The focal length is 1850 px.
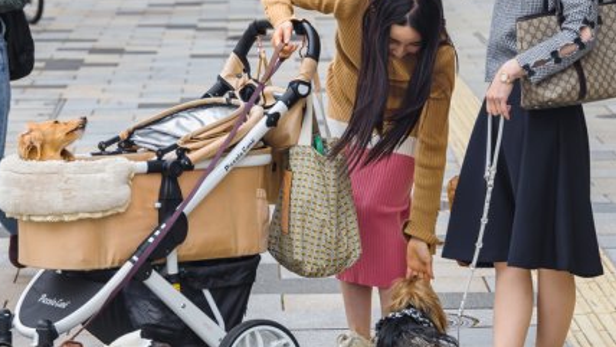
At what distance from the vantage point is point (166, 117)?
502 cm

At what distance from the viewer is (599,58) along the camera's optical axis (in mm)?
4673

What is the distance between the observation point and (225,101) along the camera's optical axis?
5.08 metres

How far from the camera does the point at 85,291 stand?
4.80 m

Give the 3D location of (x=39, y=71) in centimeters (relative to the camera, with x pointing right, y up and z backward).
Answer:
(-179, 68, -1229)

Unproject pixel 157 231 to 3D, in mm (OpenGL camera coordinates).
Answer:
(-384, -147, -4719)

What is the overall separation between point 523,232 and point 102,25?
10.5m

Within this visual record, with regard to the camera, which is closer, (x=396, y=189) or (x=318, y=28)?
(x=396, y=189)

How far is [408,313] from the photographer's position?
5.02 m

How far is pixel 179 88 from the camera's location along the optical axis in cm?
1127

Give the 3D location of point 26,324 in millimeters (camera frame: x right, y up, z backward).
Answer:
(-731, -393, -4797)

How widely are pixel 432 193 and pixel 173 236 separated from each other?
71cm

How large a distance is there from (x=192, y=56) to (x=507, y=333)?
319 inches

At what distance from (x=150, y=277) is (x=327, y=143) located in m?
0.64

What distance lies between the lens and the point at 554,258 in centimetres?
486

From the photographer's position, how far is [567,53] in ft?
15.1

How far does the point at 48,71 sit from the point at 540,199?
7.83 meters

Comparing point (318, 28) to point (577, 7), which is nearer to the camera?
point (577, 7)

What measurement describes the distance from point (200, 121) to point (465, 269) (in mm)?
2045

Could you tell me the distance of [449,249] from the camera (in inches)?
195
